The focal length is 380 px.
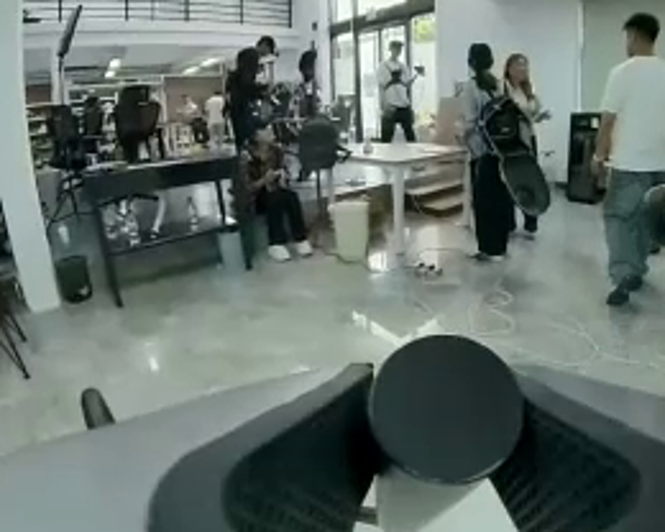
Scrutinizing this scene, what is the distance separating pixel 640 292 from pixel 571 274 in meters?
0.484

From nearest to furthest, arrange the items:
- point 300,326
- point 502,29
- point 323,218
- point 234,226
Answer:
1. point 300,326
2. point 234,226
3. point 323,218
4. point 502,29

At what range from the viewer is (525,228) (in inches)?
123.22

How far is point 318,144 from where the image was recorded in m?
3.084

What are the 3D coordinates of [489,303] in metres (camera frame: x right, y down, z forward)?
(0.914, 0.246, 2.188)

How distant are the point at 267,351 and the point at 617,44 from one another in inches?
189.08

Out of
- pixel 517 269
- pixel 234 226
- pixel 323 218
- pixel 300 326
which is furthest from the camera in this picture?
pixel 323 218

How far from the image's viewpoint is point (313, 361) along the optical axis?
1.924 metres

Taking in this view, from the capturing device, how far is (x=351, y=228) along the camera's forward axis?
2987mm

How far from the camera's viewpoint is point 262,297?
2.584 m

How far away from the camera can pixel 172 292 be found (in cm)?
272.3

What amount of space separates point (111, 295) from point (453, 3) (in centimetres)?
527.6

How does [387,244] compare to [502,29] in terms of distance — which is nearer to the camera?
[387,244]

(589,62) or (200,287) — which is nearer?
(200,287)

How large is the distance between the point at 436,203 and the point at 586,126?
1952 mm

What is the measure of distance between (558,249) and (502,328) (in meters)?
1.271

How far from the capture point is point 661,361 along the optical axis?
1.411m

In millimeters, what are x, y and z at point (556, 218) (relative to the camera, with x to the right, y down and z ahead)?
(2177, -402, 3358)

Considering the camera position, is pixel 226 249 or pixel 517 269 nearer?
pixel 517 269

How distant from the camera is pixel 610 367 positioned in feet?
4.880

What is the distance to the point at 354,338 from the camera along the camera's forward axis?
2.066 metres

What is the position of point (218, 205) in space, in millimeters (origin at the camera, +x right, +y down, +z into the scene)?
(-959, -478, 3259)

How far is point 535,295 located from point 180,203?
2523mm
